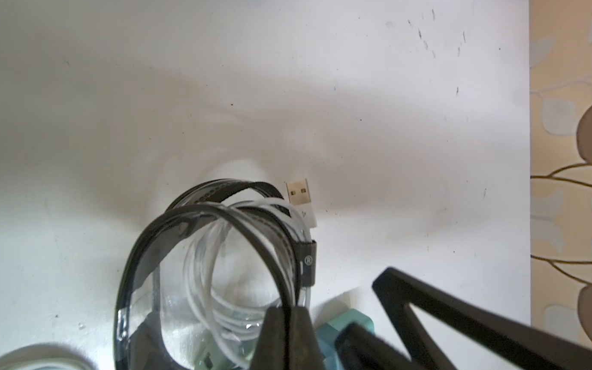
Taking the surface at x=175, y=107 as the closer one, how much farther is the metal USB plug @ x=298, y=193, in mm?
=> 54
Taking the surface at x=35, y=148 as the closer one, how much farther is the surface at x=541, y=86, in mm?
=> 393
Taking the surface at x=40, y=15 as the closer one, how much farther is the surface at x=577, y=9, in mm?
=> 349
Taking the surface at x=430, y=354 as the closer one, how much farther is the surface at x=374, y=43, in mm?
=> 136
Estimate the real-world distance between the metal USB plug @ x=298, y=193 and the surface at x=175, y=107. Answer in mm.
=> 101
